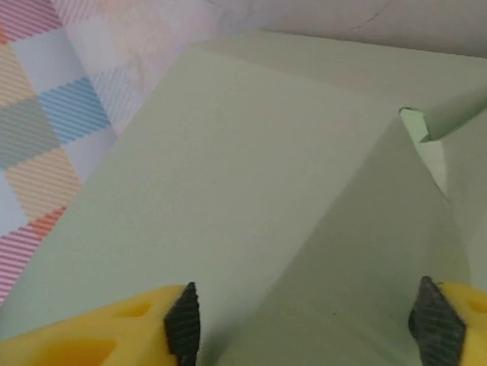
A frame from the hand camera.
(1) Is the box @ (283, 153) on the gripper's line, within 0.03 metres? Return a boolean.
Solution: True
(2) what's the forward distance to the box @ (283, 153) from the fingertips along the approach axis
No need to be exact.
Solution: 4 centimetres
